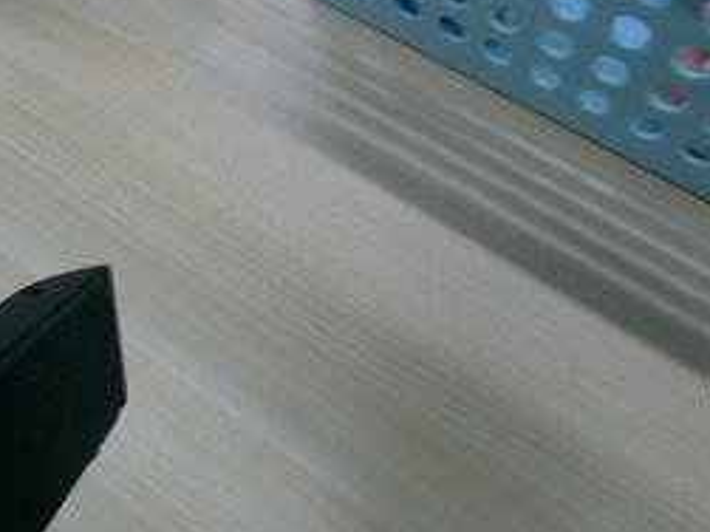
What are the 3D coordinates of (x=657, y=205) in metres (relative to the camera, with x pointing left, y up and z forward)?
(-0.089, 0.018, 0.178)

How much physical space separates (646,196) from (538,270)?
0.040 m

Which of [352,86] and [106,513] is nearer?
[106,513]

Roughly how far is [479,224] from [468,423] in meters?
0.057

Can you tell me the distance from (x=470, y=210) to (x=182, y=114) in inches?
3.90

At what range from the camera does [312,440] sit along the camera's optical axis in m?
0.170

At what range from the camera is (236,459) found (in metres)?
0.171

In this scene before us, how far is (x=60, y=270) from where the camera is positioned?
19.1 cm

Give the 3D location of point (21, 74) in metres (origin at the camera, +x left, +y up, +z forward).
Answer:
(0.116, 0.066, 0.212)

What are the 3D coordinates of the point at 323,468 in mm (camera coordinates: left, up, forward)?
(8, -55, 168)

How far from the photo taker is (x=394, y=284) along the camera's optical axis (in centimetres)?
17.9

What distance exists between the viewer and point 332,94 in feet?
0.650

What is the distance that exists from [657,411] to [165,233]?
0.150 m

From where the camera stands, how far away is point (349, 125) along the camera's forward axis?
19.4cm

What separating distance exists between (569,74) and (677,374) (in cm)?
8.6

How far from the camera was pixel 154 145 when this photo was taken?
0.654ft

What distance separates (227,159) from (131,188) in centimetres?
3.2

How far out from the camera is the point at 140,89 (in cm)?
20.6

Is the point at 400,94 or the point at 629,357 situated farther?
the point at 400,94

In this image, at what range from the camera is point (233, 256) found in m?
0.187

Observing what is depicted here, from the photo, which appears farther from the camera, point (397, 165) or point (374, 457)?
point (397, 165)
